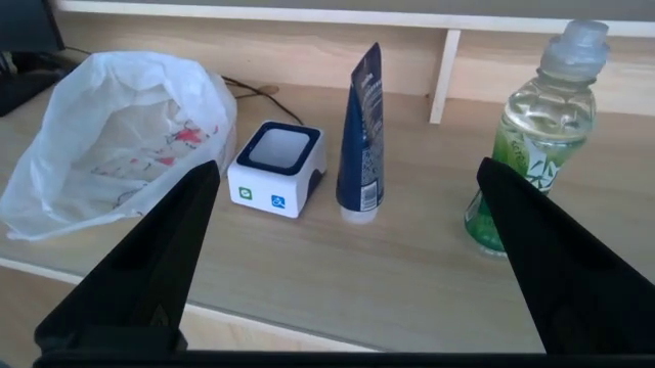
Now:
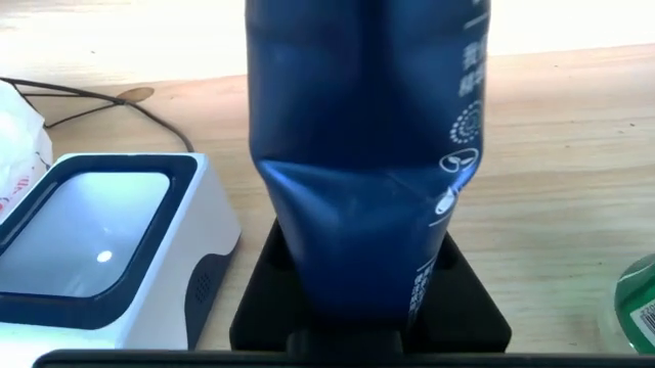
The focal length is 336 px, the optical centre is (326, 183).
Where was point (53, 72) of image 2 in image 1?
[223, 67]
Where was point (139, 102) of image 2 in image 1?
[271, 95]
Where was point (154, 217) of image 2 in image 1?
[305, 148]
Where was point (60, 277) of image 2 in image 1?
[275, 161]
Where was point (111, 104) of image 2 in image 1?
[255, 93]
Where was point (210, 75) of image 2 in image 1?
[313, 84]
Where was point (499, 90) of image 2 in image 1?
[482, 126]
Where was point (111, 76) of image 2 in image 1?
[254, 75]
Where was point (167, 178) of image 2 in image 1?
[308, 136]
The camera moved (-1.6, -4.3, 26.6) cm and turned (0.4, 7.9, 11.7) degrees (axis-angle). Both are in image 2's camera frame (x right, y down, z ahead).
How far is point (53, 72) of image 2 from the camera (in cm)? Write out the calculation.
In image 1: (223, 67)
Lens distortion: small
With the camera's turn undone = (223, 67) rotated by (-0.4, -7.9, -11.7) degrees = (147, 92)
Shift in x = 147 - 53 = 94 px
Pixels from centre = 147 - 326 = -179 px
Depth = (focal length * move right - pixels from centre * move ahead) / shift = (336 * (-1.6) - (-179) * 26.6) / 94 = (-537.6 - (-4761.4)) / 94 = 4223.8 / 94 = 44.9 cm
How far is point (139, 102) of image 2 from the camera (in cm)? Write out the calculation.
In image 1: (271, 95)
Lens distortion: small
With the camera's turn undone = (271, 95) rotated by (-0.4, -7.9, -11.7) degrees = (205, 113)
Shift in x = 205 - 139 = 66 px
Pixels from centre = 205 - 326 = -121 px
Depth = (focal length * move right - pixels from centre * move ahead) / shift = (336 * (-1.6) - (-121) * 26.6) / 66 = (-537.6 - (-3218.6)) / 66 = 2681 / 66 = 40.6 cm
